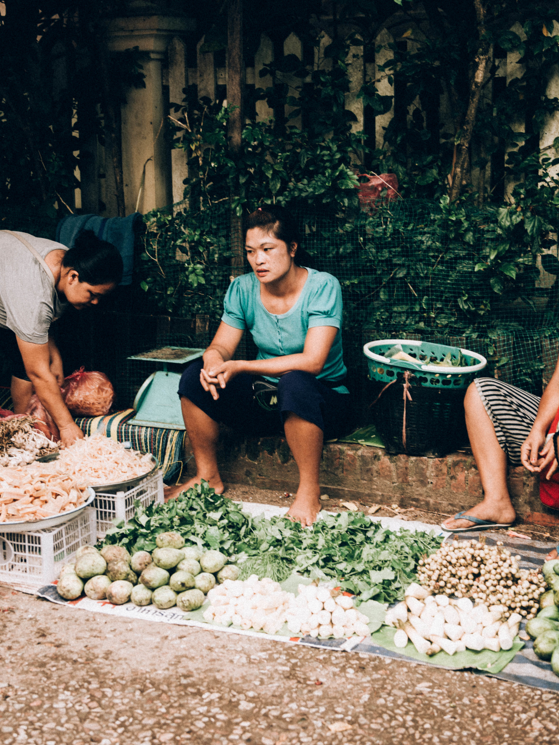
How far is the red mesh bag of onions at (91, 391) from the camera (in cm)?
492.6
